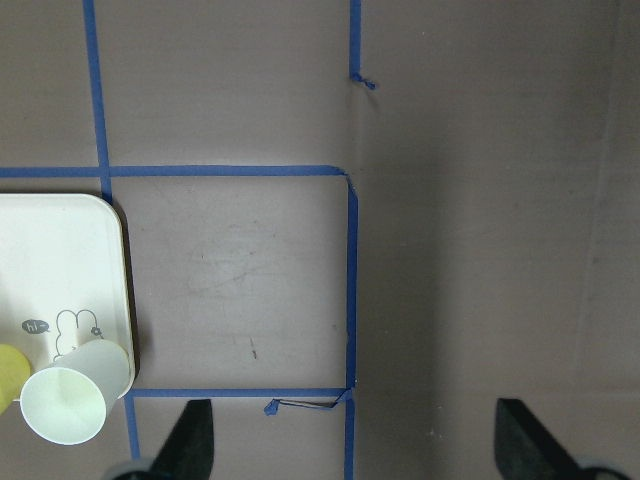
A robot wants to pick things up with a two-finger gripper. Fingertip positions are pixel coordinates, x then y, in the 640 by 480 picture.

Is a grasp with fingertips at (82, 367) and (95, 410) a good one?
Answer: No

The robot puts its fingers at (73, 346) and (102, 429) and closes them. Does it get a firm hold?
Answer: Yes

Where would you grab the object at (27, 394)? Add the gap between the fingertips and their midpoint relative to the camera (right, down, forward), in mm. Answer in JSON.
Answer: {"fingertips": [[40, 359], [116, 419]], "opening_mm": 90, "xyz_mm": [-232, 141, 440]}

